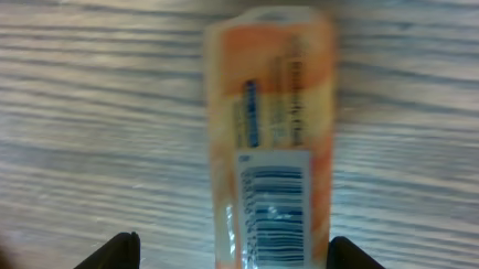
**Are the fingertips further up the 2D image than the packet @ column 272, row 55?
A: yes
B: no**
B: no

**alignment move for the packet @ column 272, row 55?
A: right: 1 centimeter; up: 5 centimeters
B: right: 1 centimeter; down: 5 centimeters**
A: right: 1 centimeter; up: 5 centimeters

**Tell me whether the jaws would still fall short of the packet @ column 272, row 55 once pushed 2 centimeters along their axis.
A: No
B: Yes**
A: No

